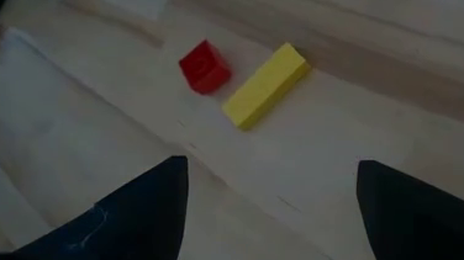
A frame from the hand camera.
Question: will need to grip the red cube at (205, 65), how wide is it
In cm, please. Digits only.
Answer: 3.6

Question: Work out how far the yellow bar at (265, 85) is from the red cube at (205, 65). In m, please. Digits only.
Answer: 0.057

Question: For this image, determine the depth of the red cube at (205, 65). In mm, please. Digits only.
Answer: 330

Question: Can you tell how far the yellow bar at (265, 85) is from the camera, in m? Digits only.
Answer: 0.305

